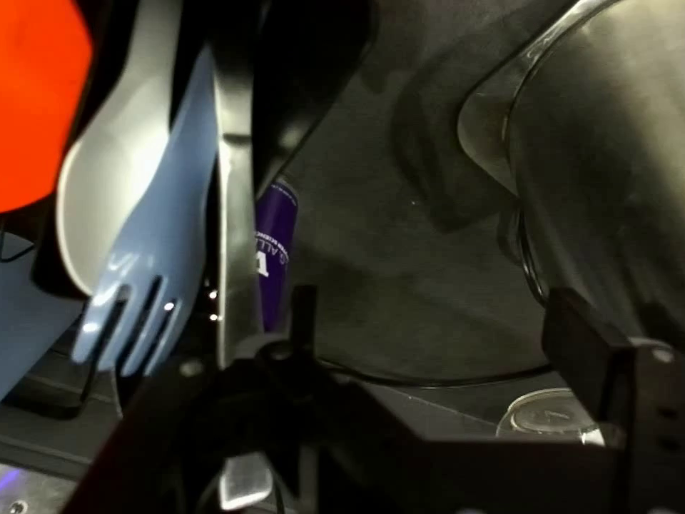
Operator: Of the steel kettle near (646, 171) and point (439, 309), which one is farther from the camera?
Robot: point (439, 309)
